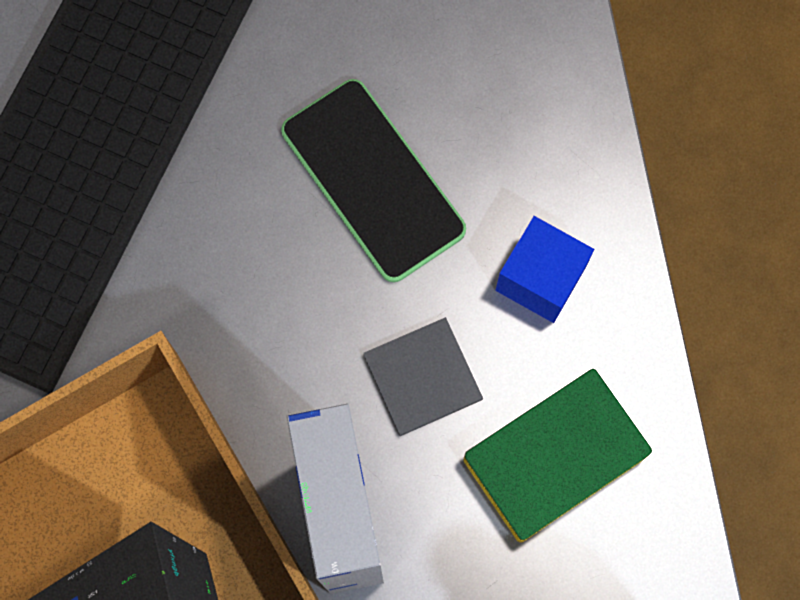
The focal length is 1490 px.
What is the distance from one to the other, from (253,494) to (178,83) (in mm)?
327

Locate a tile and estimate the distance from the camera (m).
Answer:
[423, 376], 1.075 m

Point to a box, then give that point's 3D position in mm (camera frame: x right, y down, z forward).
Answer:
[334, 499], at (-38, 117, 875)

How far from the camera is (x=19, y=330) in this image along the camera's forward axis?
1073 millimetres

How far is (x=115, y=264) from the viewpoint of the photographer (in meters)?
1.094

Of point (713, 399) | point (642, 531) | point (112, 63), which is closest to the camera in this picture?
point (642, 531)

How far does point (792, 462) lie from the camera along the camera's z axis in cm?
177.3

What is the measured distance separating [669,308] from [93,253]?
1.389ft

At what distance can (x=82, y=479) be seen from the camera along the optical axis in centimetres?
106.1

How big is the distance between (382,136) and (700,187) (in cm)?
83.4

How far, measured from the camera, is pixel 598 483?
1037 millimetres

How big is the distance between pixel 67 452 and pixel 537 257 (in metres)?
0.363

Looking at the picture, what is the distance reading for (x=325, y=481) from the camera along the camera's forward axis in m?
0.877

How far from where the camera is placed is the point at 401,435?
1069mm

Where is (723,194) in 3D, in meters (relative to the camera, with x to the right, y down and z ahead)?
(0.402, -0.131, 1.853)

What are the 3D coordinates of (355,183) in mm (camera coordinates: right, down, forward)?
(-33, -87, 1109)

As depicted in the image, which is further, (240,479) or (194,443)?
(194,443)

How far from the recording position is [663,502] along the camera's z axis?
1060 millimetres
